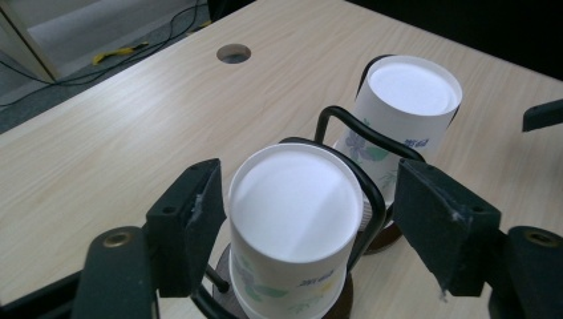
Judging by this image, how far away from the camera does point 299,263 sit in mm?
82

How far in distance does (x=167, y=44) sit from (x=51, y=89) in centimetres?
58.5

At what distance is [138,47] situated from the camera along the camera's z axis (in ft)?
5.022

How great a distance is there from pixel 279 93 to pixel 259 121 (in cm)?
5.4

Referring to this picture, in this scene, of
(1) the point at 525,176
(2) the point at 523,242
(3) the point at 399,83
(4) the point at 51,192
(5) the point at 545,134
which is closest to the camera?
(2) the point at 523,242

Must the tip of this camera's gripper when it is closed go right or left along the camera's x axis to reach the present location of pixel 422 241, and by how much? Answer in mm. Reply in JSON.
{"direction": "right", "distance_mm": 30}

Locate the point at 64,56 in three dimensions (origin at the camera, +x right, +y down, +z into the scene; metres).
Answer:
(-1.073, -0.509, 1.410)

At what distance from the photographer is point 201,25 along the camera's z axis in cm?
168.0

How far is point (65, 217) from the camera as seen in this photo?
0.842 ft

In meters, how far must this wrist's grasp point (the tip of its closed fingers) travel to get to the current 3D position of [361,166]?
0.086

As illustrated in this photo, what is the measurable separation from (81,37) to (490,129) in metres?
1.798

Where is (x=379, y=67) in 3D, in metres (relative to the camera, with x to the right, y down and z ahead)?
(0.060, -0.057, 0.176)

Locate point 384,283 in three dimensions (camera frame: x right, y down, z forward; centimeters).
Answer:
(8.3, 10.1, 23.3)

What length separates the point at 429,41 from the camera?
0.448m

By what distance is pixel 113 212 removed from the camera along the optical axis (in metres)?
0.261

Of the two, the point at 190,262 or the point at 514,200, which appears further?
the point at 514,200

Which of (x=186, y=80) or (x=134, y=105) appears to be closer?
(x=134, y=105)

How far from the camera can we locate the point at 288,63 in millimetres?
402

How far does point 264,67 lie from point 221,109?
98 millimetres

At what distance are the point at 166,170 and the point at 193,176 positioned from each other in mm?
223

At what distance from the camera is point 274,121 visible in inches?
13.15

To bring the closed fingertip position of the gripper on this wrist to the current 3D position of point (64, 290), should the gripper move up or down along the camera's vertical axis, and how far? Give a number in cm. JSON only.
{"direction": "down", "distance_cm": 2.0}

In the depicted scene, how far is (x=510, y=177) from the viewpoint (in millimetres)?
301

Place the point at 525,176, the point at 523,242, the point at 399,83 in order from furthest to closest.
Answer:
1. the point at 525,176
2. the point at 399,83
3. the point at 523,242

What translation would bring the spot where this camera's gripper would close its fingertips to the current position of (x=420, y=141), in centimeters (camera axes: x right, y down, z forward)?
(6.8, -1.8, 4.8)

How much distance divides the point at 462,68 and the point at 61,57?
67.26 inches

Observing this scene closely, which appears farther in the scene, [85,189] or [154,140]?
[154,140]
